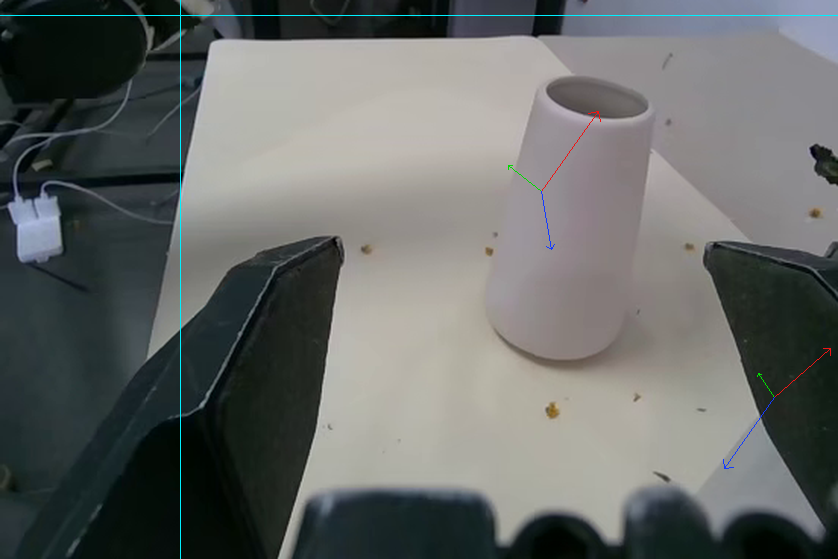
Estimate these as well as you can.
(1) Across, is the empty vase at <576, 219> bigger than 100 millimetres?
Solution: No
